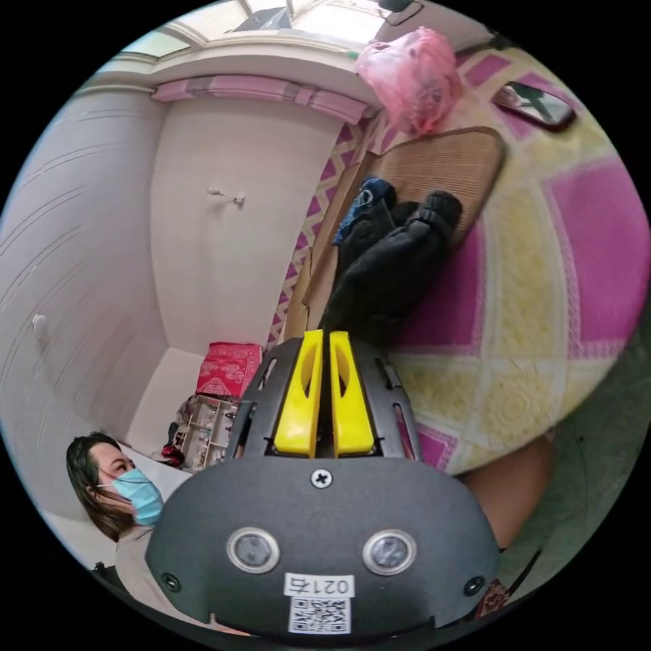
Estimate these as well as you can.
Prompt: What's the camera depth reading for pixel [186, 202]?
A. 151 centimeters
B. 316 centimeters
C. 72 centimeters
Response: A.

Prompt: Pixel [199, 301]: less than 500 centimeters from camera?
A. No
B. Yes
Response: B.

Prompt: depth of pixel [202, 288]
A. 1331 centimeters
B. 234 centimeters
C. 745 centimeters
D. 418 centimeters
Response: B.

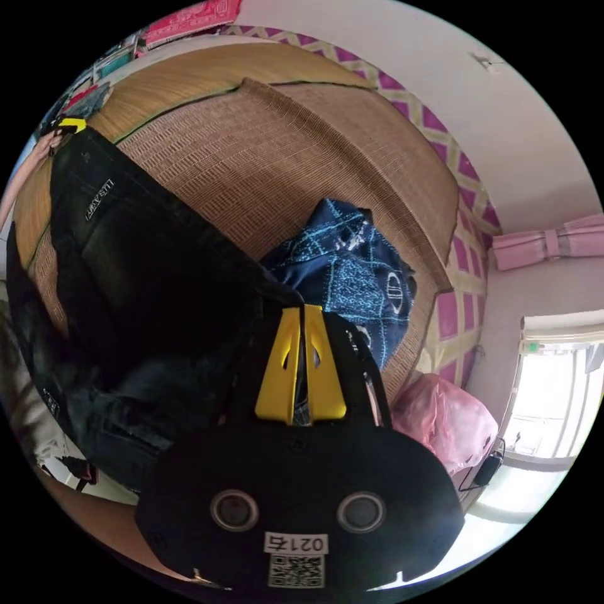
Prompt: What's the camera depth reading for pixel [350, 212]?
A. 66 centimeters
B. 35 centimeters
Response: B.

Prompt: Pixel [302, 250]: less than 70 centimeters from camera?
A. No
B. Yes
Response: B.

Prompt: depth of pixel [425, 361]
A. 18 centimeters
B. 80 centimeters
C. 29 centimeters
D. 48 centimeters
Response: D.

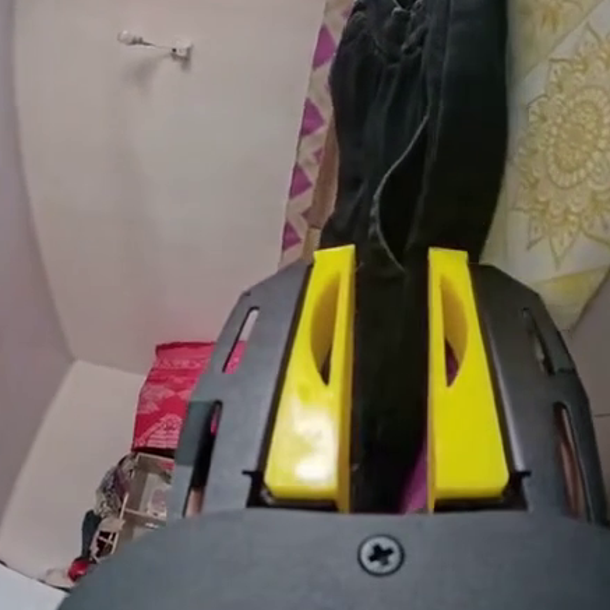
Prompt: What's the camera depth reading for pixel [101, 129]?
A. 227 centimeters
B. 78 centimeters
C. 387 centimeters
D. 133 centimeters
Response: A.

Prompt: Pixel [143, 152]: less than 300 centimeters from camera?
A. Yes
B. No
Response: A.

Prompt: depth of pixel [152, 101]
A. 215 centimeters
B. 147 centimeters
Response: A.

